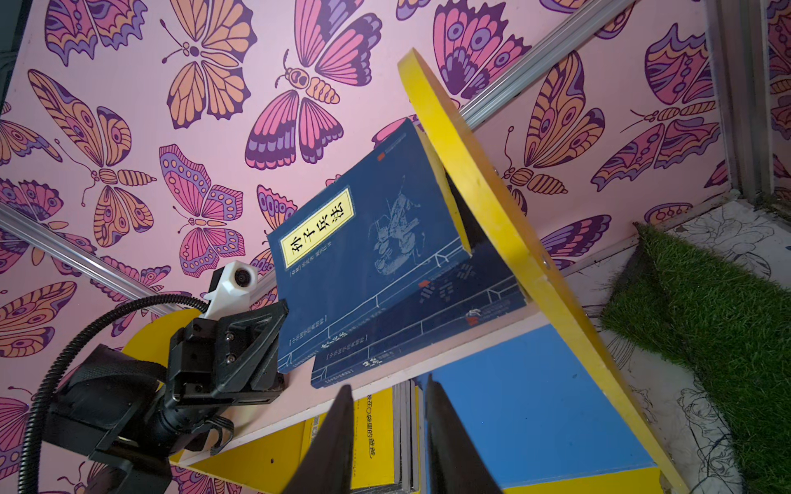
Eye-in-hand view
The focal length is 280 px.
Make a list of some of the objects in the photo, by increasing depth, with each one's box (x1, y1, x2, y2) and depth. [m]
1. yellow wooden bookshelf: [399, 49, 689, 493], 0.125 m
2. yellow book: [413, 386, 428, 494], 0.399 m
3. yellow book: [300, 388, 395, 489], 0.400 m

